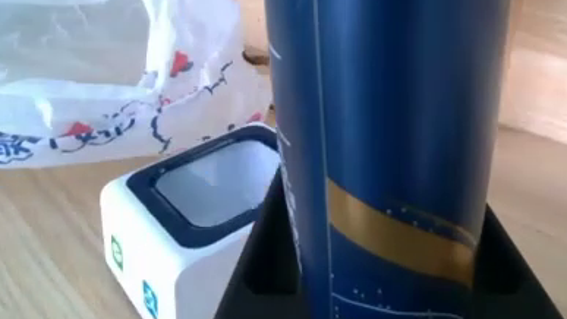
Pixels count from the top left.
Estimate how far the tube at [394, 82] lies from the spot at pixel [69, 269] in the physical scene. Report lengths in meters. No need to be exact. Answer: about 0.28 meters
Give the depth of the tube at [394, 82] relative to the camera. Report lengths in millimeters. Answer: about 52 millimeters
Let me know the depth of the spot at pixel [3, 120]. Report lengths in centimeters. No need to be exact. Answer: about 32 centimeters
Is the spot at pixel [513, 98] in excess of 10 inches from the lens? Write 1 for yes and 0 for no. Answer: 1
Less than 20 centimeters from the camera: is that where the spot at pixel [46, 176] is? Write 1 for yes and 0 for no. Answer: 0
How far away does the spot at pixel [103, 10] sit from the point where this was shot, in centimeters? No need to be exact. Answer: about 52 centimeters
